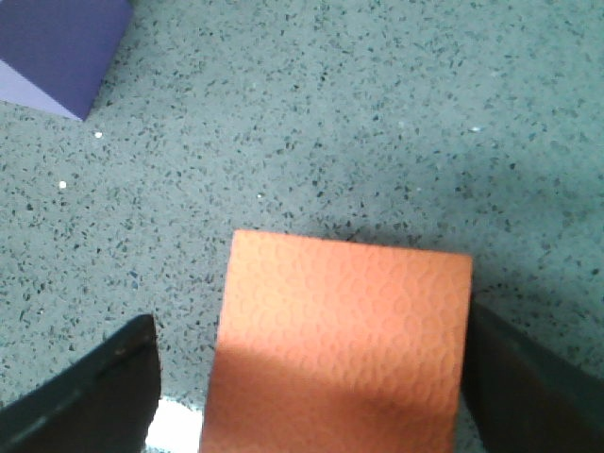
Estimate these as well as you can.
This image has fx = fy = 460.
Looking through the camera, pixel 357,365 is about 108 mm away.
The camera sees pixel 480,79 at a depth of 186 mm.
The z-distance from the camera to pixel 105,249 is 193 mm.
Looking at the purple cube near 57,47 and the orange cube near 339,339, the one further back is the purple cube.
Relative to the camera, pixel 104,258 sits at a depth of 192 mm.
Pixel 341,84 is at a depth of 195 mm.
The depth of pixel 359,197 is 182 mm.
